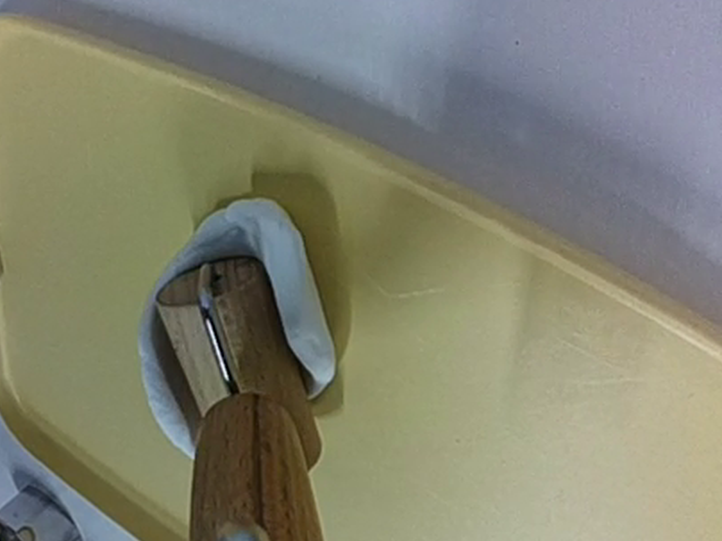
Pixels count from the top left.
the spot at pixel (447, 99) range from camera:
131 mm
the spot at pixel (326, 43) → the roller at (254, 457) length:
92 mm
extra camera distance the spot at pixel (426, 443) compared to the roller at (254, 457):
65 mm
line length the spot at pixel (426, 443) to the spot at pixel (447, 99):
97 mm
